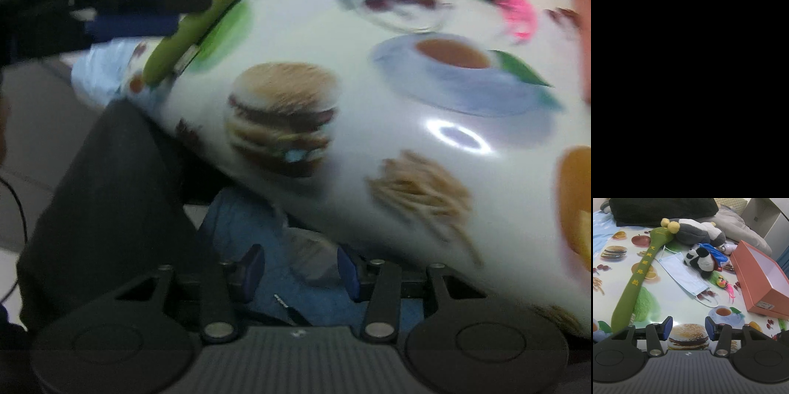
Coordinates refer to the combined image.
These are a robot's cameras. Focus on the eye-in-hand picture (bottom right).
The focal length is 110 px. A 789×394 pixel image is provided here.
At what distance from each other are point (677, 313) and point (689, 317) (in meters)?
0.031

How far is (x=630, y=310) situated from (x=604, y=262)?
20.2 cm

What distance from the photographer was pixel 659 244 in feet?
1.161

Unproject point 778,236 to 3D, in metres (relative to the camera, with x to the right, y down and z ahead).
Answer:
(1.669, -1.117, 1.419)

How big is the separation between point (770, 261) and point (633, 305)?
722mm

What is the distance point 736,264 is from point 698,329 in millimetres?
377

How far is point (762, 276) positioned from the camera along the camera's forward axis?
0.307 m

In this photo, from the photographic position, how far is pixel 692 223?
395 millimetres

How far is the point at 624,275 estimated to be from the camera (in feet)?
0.873

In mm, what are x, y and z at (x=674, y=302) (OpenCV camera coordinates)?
(-41, 15, 275)

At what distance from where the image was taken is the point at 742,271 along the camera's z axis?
1.405ft

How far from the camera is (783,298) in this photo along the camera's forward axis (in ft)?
0.954

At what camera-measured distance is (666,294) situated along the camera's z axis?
28.2cm

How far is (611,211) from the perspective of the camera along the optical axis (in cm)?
47.3

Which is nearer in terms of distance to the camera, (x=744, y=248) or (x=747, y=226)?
(x=744, y=248)

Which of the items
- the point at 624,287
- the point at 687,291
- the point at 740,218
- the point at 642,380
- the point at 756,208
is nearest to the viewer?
the point at 642,380

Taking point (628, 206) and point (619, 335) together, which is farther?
point (628, 206)

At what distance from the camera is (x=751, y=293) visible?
13.74 inches

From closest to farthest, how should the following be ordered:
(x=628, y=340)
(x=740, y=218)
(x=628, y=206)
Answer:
1. (x=628, y=340)
2. (x=628, y=206)
3. (x=740, y=218)

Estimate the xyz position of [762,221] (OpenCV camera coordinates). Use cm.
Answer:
(138.9, -141.9, 149.0)

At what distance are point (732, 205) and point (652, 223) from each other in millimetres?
1787

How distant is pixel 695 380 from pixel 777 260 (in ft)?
9.208

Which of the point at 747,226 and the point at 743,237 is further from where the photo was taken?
the point at 747,226
